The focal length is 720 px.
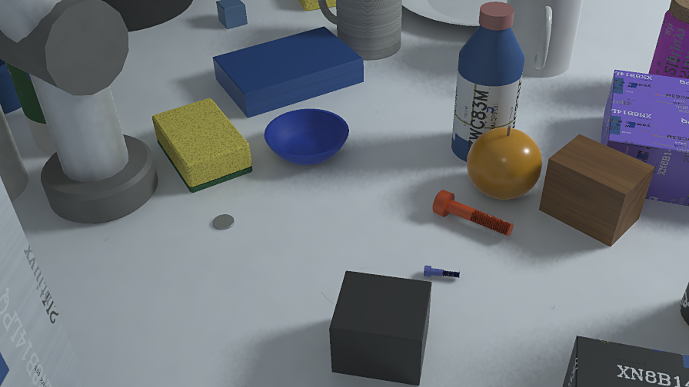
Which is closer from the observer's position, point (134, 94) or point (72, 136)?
point (72, 136)

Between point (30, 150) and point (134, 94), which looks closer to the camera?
point (30, 150)

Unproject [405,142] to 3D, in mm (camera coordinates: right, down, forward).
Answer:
(63, -53, 745)

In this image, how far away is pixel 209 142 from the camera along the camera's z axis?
695 millimetres

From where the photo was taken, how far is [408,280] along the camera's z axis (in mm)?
526

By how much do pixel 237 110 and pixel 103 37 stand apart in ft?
0.778

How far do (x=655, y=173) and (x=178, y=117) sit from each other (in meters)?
0.458

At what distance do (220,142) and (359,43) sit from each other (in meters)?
0.256

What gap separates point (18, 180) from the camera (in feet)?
2.267

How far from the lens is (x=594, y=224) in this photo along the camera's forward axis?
24.38 inches

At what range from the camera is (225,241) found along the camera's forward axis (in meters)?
0.637

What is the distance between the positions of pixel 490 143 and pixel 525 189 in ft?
0.170

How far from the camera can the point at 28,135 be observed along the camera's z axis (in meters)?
0.774

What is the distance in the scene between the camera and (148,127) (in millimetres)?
780

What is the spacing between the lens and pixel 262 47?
0.845m

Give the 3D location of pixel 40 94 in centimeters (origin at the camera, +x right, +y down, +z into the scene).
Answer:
(-25.3, -8.2, 60.0)

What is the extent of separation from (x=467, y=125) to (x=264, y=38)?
354 mm

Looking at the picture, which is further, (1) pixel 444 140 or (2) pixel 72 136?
(1) pixel 444 140

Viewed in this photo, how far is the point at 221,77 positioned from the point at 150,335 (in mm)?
362

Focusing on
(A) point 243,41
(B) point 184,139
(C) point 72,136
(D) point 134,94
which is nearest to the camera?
(C) point 72,136

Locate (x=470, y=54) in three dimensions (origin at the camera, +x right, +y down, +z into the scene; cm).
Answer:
(11.4, -12.6, 65.3)

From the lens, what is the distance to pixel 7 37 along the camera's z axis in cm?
56.5

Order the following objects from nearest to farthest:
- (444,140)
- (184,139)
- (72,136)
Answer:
(72,136) < (184,139) < (444,140)
